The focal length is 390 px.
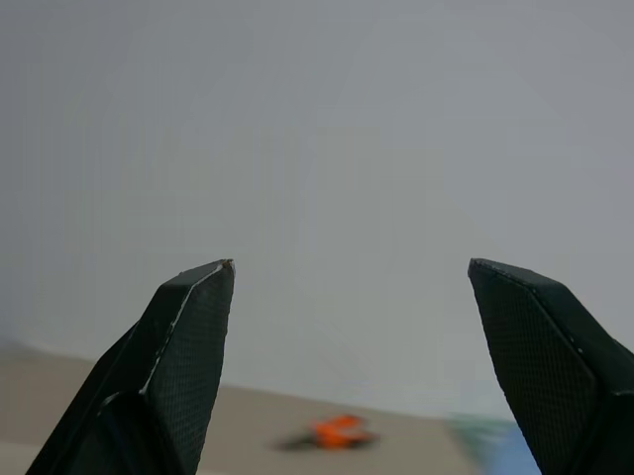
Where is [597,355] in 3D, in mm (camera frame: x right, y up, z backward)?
(44, -18, -60)

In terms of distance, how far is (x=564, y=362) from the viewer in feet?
0.209

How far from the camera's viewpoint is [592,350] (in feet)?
0.200

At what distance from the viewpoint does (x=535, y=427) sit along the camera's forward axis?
0.072 metres

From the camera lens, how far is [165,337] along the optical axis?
0.207 ft

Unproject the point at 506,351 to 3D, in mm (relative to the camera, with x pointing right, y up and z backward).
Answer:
(41, -24, -83)

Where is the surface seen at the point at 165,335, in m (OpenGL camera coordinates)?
(-0.025, -0.016, -0.064)

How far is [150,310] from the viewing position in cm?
6.9

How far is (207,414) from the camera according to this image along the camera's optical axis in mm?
78

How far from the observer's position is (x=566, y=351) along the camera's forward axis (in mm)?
63

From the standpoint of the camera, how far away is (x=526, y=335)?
0.246 feet

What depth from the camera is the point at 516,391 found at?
7.9cm
